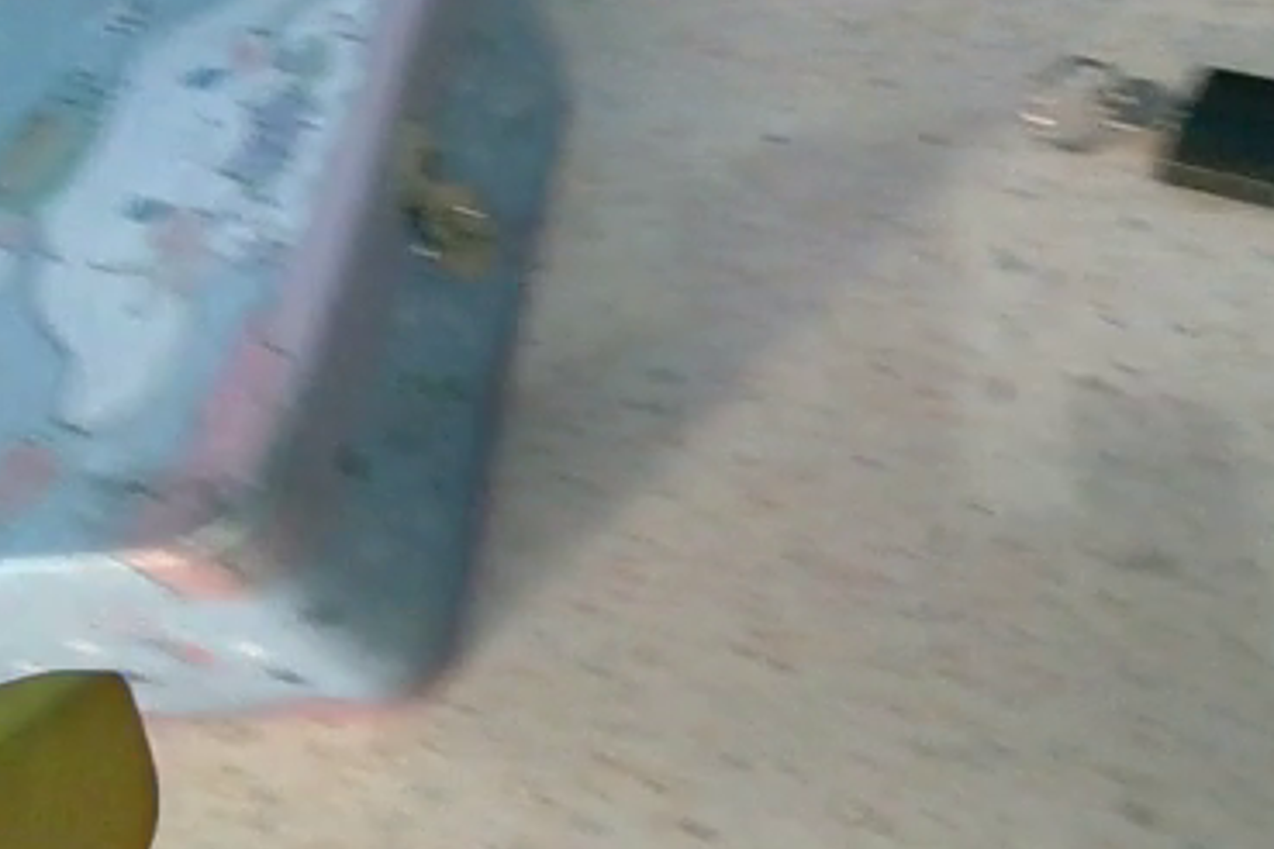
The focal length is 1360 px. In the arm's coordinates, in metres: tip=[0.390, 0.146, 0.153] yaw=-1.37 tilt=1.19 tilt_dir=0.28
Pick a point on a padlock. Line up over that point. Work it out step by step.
Padlock: at (1251, 132)
Spot straight below the gripper: below the image
Offset right in the image: about 0.070 m
Offset up in the image: about 0.174 m
Image right, in the arm's axes = (cos(yaw), sin(yaw)) = (cos(-1.37), sin(-1.37)) = (0.199, -0.980)
Image up, in the arm's axes = (-sin(yaw), cos(yaw)) = (0.980, 0.199)
Move = offset right * image right + offset up * image up = 0.070 * (0.199, -0.980) + 0.174 * (0.980, 0.199) = (0.184, -0.034) m
Target = tip + move = (0.390, 0.146) + (0.184, -0.034) = (0.574, 0.112) m
Distance to move = sqrt(0.184^2 + (-0.034)^2) = 0.187 m
Lined up to begin with (within 0.02 m)? 0.187 >= 0.02, so no
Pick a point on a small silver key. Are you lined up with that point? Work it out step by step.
Small silver key: at (1089, 108)
Spot straight below the gripper: below the image
Offset right in the image: about 0.038 m
Offset up in the image: about 0.197 m
Image right, in the arm's axes = (cos(yaw), sin(yaw)) = (cos(-1.37), sin(-1.37)) = (0.199, -0.980)
Image up, in the arm's axes = (-sin(yaw), cos(yaw)) = (0.980, 0.199)
Move = offset right * image right + offset up * image up = 0.038 * (0.199, -0.980) + 0.197 * (0.980, 0.199) = (0.201, 0.002) m
Target = tip + move = (0.390, 0.146) + (0.201, 0.002) = (0.591, 0.148) m
Distance to move = sqrt(0.201^2 + 0.002^2) = 0.201 m
Lined up (within 0.02 m)? 0.201 >= 0.02, so no
